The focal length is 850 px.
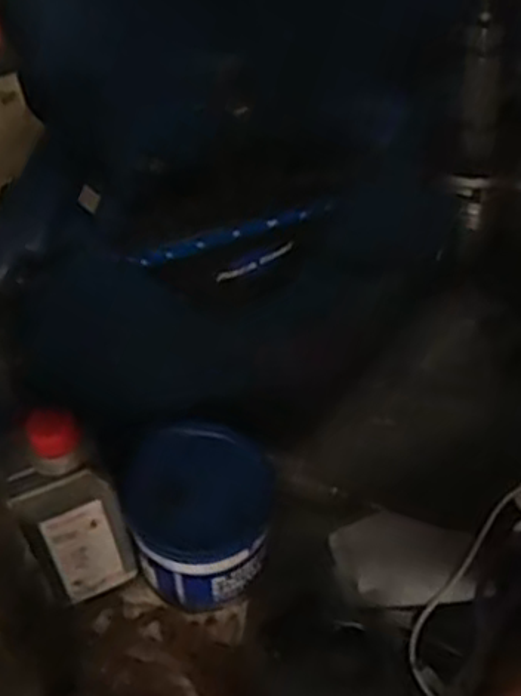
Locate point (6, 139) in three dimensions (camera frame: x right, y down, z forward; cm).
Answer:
(-13.0, -10.6, 42.5)

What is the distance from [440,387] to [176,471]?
0.19m

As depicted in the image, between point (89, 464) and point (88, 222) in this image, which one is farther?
point (89, 464)

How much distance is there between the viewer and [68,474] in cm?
53.4

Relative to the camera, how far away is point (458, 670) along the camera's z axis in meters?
0.58

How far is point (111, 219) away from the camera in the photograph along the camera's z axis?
0.45m

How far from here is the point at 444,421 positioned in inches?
21.81

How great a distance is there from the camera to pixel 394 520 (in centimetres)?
63.6

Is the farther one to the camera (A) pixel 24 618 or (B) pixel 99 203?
(A) pixel 24 618

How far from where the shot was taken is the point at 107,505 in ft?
1.85

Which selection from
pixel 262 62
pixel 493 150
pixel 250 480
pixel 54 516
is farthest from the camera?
pixel 250 480

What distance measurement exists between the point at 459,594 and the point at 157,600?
21.6 cm

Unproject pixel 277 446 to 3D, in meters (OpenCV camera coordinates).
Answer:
(0.013, 0.073, 0.647)

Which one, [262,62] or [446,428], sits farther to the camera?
[446,428]

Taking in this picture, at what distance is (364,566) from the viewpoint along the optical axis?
589 millimetres

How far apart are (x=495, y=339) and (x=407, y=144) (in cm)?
14.1

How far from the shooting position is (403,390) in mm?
546

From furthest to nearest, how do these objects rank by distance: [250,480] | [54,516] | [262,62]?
[250,480] → [54,516] → [262,62]

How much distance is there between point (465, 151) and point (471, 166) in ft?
0.04

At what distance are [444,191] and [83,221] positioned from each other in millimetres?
211

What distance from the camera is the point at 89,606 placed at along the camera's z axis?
639mm

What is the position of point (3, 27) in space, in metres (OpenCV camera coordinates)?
(-0.121, -0.150, 0.386)

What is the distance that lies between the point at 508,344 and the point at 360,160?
15.3 cm
